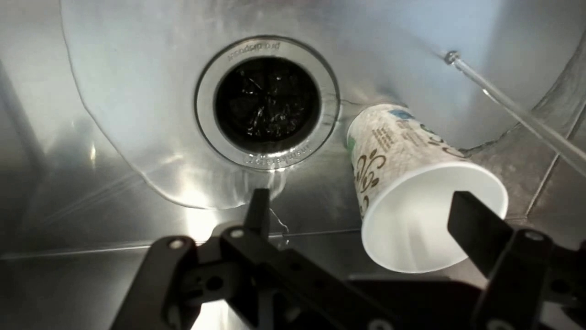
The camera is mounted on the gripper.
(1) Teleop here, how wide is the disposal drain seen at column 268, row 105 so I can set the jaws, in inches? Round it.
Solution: 5 inches
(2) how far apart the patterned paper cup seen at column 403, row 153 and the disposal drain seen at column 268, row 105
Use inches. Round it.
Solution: 5 inches
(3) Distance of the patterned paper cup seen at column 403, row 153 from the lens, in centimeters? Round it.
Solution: 20 centimeters
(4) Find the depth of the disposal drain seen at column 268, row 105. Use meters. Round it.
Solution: 0.29 meters
